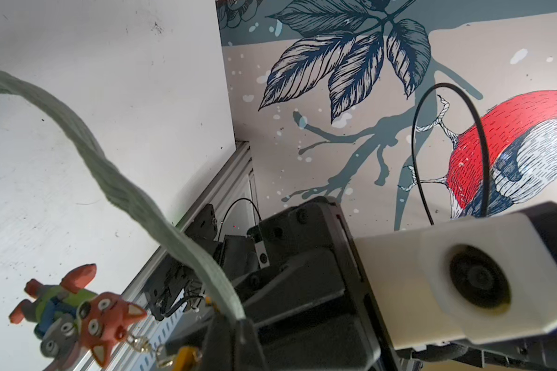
how far do the fingers have to go forward to get to the decoration near (75, 315)
In mm, please. Answer: around 27mm
Which way is the decoration near (75, 315) from the fingertips, left or right, and how far, in mm? Answer: left 66mm
